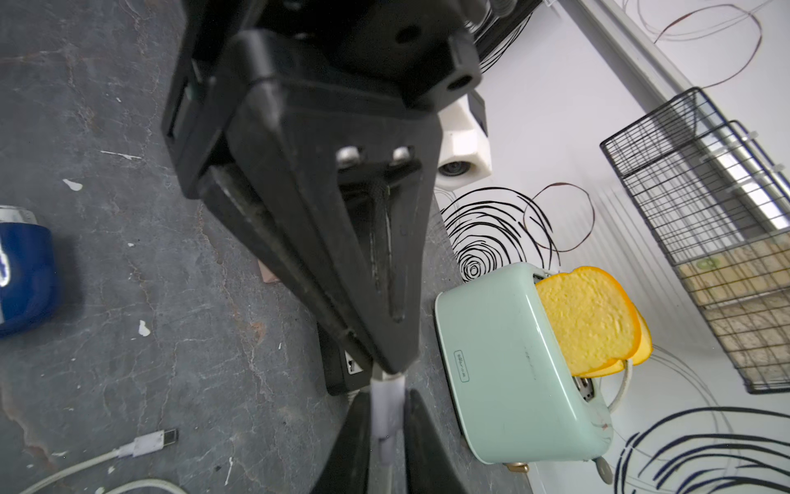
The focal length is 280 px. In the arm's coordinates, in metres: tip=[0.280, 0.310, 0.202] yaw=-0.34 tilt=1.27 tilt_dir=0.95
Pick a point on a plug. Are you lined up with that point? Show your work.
Plug: pixel (387, 423)
Where the gripper would land, going straight down: (218, 451)
Gap right in the image ≈ -0.004 m
Gap up in the image ≈ -0.006 m (measured parallel to the ground, though from here the point appears above the landing spot)
Image right, in the arm's axes = (cos(yaw), sin(yaw)) = (cos(-0.34), sin(-0.34)) = (0.943, -0.333)
Image up, in the arm's axes = (-sin(yaw), cos(yaw)) = (0.333, 0.943)
Move = gap right · image right + gap up · image up = -0.004 · (0.943, -0.333) + (-0.006) · (0.333, 0.943) = (-0.006, -0.004) m
Goal = tip + move = (0.280, 0.310) + (-0.006, -0.004) = (0.274, 0.306) m
Length of the move = √((-0.006)² + (-0.004)²) = 0.007 m
Lined up (within 0.02 m)? 0.007 < 0.02, so yes
